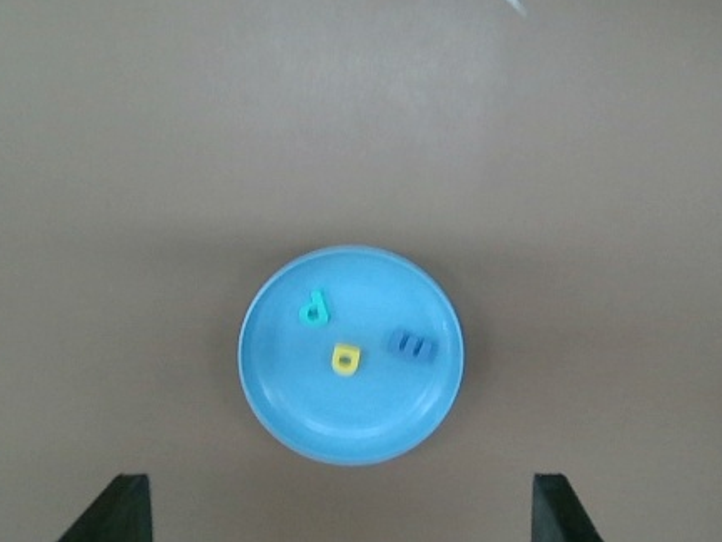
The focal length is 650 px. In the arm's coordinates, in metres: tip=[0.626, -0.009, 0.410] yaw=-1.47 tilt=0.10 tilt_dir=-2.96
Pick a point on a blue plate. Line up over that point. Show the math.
Blue plate: pixel (283, 388)
Spot straight below the gripper: (369, 225)
Gap right in the image ≈ -0.081 m
Gap up in the image ≈ -0.146 m
Image right, in the arm's axes = (cos(yaw), sin(yaw)) = (cos(-1.47), sin(-1.47)) = (0.101, -0.995)
Image up, in the arm's axes = (-sin(yaw), cos(yaw)) = (0.995, 0.101)
Move = gap right × image right + gap up × image up = -0.081 × (0.101, -0.995) + (-0.146) × (0.995, 0.101) = (-0.153, 0.066) m
Target = tip + move = (0.626, -0.009) + (-0.153, 0.066) = (0.473, 0.057) m
Distance to move = √((-0.153)² + 0.066²) = 0.167 m
Already lined up (within 0.02 m)? 0.167 ≥ 0.02, so no
